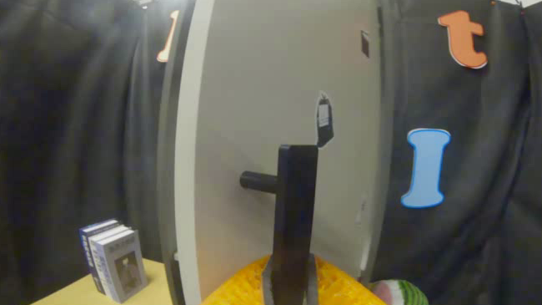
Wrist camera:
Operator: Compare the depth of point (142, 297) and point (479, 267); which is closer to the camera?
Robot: Point (142, 297), it seems.
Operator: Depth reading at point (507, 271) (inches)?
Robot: Approximately 25.0 inches.
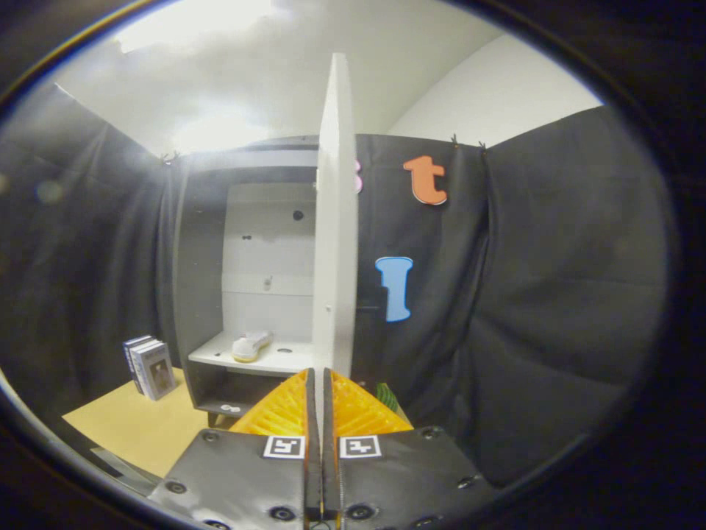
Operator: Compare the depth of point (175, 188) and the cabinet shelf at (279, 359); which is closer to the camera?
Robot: The cabinet shelf at (279, 359), it seems.
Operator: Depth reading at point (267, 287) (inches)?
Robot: Approximately 30.5 inches.
